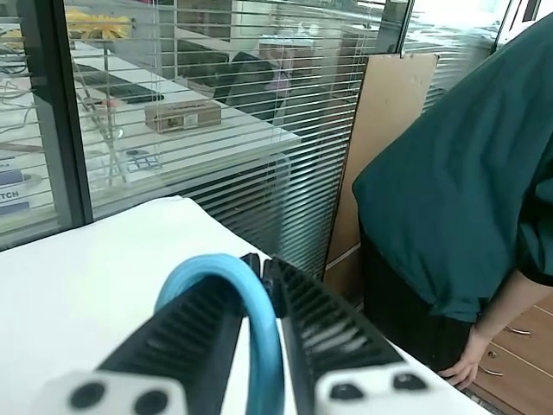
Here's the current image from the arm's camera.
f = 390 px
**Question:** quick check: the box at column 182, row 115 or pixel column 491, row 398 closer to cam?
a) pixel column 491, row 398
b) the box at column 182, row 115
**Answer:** b) the box at column 182, row 115

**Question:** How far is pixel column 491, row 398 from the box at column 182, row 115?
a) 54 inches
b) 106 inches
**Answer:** a) 54 inches

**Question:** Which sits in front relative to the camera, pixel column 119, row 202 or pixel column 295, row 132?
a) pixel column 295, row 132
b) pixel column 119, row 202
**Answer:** b) pixel column 119, row 202

